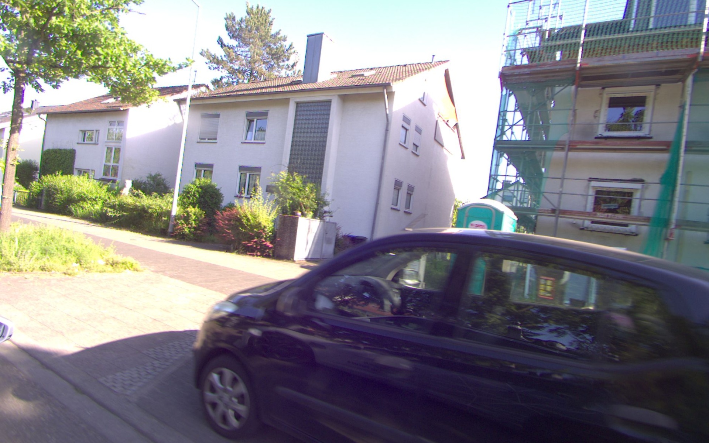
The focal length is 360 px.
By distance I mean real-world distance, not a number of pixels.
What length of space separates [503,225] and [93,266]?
27.7ft

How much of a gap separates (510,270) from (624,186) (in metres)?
11.6

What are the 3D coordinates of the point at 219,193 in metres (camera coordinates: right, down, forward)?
(-6.06, -1.63, 16.15)

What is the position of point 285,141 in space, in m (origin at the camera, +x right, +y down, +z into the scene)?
(-3.33, -4.07, 17.16)

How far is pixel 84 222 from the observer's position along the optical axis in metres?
15.7

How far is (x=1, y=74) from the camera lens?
7.47m

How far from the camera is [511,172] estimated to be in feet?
37.7

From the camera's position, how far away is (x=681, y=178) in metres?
9.96

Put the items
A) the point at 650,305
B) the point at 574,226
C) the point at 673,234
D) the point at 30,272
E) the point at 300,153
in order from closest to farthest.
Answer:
the point at 650,305 < the point at 30,272 < the point at 673,234 < the point at 574,226 < the point at 300,153

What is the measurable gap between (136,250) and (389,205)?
31.7ft

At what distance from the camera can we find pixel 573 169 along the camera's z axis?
1158 centimetres

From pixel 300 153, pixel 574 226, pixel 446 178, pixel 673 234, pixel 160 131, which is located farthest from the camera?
pixel 160 131

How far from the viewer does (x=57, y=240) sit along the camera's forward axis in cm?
754

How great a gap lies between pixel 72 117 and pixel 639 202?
35977mm

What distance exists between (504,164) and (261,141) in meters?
12.2

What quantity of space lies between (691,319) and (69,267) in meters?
8.50

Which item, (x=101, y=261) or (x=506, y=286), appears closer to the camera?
(x=506, y=286)

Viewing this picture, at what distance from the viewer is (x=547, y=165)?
11.9 meters

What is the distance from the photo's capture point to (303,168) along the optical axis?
1400 cm

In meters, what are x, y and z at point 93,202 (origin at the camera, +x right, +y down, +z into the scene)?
(-12.67, -1.34, 17.62)

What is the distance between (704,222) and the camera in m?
9.84

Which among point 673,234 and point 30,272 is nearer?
point 30,272

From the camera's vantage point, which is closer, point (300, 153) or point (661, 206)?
point (661, 206)
